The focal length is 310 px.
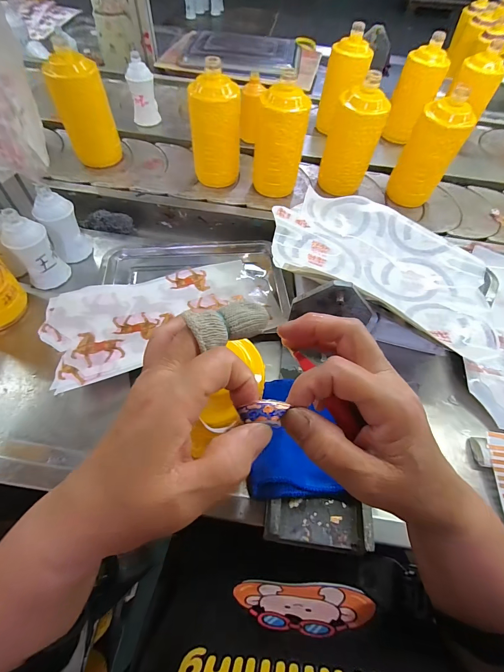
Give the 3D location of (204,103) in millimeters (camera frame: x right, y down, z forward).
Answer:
(-76, -374, 496)

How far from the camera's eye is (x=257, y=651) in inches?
8.26

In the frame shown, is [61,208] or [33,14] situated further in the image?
[33,14]

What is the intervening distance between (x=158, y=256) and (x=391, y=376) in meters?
0.458

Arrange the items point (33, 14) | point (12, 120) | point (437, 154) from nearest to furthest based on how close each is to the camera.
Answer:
point (12, 120), point (437, 154), point (33, 14)

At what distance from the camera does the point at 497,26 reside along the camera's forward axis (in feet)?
2.696

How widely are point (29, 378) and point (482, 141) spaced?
3.741 ft

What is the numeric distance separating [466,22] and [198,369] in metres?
1.363

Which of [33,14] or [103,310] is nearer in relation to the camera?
[103,310]

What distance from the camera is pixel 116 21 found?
827 mm

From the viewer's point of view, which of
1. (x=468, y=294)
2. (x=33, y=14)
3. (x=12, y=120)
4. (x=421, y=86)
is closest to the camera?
(x=12, y=120)

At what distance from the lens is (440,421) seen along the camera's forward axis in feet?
1.342

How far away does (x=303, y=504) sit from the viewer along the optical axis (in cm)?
32.5

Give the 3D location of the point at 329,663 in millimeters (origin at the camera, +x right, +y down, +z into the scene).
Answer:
(50, 211, 199)

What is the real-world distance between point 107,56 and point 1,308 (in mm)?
905

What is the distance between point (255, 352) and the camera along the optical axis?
0.265 metres

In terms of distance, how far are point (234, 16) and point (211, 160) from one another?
6.704 feet

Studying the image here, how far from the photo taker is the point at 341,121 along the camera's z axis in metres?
0.541

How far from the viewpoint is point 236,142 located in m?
0.560

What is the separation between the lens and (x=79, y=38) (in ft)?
3.009

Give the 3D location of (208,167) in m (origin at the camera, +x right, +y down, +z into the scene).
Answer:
(-0.083, -0.320, 0.586)

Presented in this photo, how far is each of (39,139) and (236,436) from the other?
19.79 inches

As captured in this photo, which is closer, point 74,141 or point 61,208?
point 61,208
